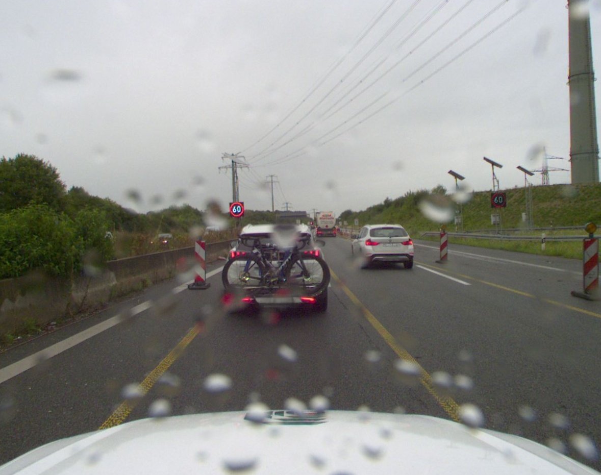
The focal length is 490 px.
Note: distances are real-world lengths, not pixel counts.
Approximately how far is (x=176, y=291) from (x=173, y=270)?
3356 millimetres

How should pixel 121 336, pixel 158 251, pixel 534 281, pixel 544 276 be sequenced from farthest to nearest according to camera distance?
pixel 158 251 > pixel 544 276 > pixel 534 281 > pixel 121 336

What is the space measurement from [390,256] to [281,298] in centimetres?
920

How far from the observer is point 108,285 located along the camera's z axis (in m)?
10.2

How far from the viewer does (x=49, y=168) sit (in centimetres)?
6774

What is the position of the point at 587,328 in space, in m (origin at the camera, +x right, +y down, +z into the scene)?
(3.98, 1.25, 7.16)

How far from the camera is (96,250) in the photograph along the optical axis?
9390 mm

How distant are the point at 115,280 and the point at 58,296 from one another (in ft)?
8.18

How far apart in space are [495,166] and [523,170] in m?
9.56

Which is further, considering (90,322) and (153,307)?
(153,307)

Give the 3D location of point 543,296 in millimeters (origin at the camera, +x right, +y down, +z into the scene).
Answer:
(4835, 1163, 10233)

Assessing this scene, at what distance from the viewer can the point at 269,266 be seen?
788 cm

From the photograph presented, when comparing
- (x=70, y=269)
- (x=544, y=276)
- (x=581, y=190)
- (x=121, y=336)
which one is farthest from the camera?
(x=581, y=190)

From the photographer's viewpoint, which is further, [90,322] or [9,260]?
[90,322]

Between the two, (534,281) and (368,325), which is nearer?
(368,325)

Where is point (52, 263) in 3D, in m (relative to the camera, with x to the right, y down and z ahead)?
(-4.14, 0.42, 8.01)

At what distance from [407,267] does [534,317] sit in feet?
31.3

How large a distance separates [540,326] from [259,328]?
4.09 m

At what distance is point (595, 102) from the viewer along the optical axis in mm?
75529

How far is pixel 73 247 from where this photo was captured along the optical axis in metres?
8.62

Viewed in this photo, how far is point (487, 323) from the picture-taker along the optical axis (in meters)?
7.58

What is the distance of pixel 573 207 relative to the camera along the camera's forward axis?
61.1 meters

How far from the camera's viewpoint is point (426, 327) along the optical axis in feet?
23.5
